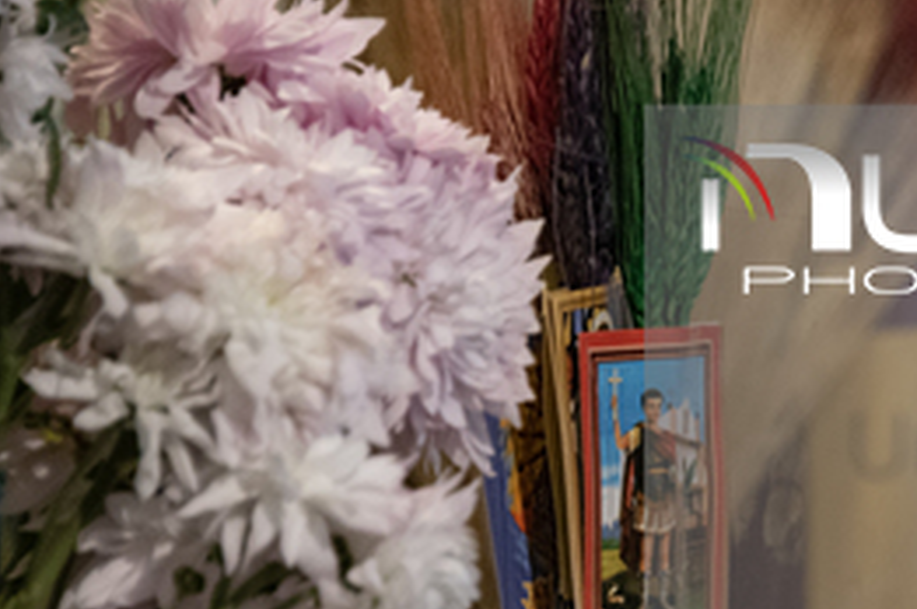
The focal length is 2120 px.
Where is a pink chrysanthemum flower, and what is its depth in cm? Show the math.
Position in the image: (204, 47)
Endpoints: (71, 64), (379, 26)
Apparent size = sqrt((379 - 71)^2 + (64 - 26)^2) = 310 px
Physical size ≈ 8.8 cm
Depth = focal length * physical size / apparent size = 2120 * 8.8 / 310 = 60.2 cm
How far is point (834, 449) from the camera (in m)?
0.777
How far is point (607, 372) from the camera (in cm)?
75.0
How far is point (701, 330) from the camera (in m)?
0.763
